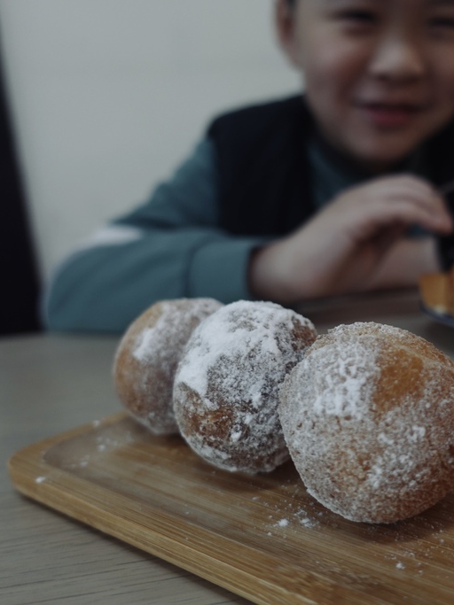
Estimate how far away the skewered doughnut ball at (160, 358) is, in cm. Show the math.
Edge pixels: (202, 298), (154, 433)
True size: about 4.2 cm
Apparent size = sqrt((202 - 154)^2 + (433 - 298)^2) = 143 px
Focal length: about 740 px
Depth = focal length * true size / apparent size = 740 * 4.2 / 143 = 21.7 cm
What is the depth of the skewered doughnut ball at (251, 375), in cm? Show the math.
Edge pixels: (244, 300), (244, 474)
True size: about 4.5 cm
Apparent size = 474 - 300 = 174 px
Depth = focal length * true size / apparent size = 740 * 4.5 / 174 = 19.1 cm
